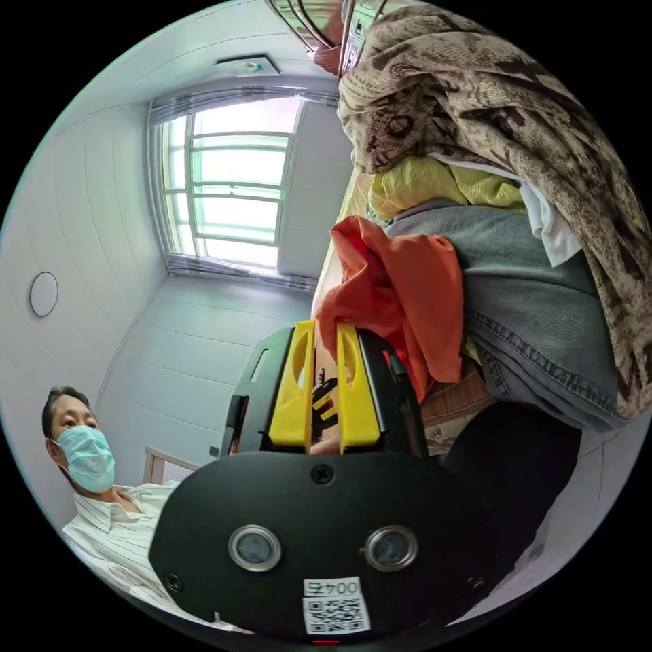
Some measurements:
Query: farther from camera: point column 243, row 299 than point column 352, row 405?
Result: Yes.
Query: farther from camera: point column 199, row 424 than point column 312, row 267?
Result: No.
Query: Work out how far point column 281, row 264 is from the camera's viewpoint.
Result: ~8.6 ft.
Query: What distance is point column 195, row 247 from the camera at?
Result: ~7.8 ft.
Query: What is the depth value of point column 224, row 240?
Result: ~7.7 ft.
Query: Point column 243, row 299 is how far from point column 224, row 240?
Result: ~3.1 ft.
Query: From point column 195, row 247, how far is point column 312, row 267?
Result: ~6.2 ft.
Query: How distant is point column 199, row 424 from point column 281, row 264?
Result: ~7.6 ft.
